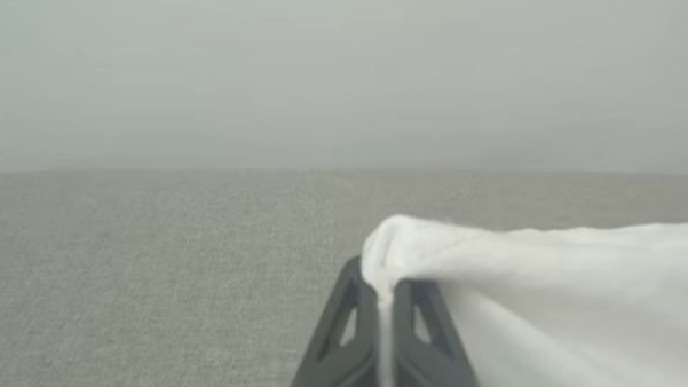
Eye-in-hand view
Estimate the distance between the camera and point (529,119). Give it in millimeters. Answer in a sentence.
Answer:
The camera is separated from point (529,119) by 574 mm.
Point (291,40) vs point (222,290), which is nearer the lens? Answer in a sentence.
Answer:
When point (291,40) and point (222,290) are compared by distance to the camera, the closer is point (222,290).
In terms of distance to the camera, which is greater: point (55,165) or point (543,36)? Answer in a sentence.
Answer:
As for point (55,165) and point (543,36), the farther away is point (55,165).
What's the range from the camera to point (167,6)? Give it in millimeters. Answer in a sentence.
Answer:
From the lens, point (167,6) is about 532 mm away.
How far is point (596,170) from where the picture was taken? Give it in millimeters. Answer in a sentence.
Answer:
In camera coordinates, point (596,170) has a depth of 600 mm.
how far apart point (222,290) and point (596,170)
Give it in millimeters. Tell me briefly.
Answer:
Straight-line distance, point (222,290) to point (596,170): 464 mm.
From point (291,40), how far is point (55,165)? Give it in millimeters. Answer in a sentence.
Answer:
From point (291,40) to point (55,165) it is 286 mm.
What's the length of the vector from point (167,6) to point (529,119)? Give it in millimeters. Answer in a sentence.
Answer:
The real-world distance between point (167,6) and point (529,119) is approximately 365 mm.
